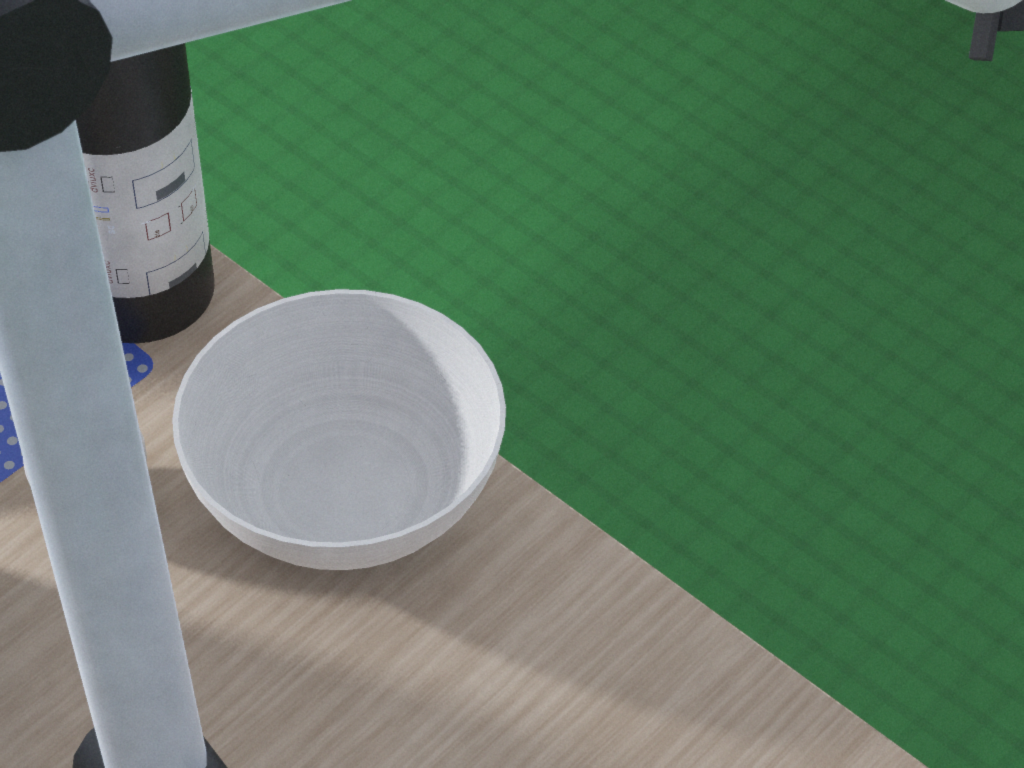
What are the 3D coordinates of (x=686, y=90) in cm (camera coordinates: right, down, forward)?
(18.7, -31.5, 291.2)

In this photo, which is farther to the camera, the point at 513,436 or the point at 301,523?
the point at 513,436

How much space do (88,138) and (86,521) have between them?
0.458 meters

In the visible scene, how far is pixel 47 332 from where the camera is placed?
3.122 feet

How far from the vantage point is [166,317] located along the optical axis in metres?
1.571

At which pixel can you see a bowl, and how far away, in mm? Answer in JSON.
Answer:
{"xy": [339, 427], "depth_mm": 1534}

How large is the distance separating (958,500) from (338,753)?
1.265 meters

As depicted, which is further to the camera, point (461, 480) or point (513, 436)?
point (513, 436)

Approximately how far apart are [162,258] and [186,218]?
2.7cm

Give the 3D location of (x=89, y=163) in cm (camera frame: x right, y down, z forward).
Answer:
(-22.8, -11.9, 146.8)

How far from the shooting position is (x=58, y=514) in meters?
1.039

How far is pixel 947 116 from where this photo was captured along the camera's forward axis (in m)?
2.887

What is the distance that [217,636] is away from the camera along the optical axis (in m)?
1.449

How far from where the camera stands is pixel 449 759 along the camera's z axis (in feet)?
4.592

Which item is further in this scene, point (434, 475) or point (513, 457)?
point (513, 457)

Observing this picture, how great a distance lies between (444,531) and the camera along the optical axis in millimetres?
1438

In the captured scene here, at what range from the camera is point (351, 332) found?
1.529 meters

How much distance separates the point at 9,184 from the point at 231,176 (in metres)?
1.946
